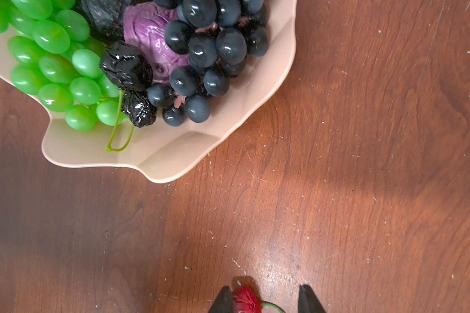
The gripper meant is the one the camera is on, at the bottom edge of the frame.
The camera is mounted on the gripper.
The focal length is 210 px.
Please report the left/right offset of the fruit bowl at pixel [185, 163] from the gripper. 5.2 centimetres to the left
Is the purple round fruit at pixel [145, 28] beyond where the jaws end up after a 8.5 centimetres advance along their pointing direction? Yes
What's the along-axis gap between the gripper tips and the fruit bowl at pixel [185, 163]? 7.1 centimetres
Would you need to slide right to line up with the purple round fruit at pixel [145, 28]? No
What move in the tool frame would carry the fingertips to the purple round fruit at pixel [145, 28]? 8.1 centimetres to the left; 10.8 centimetres up; 11.6 centimetres forward
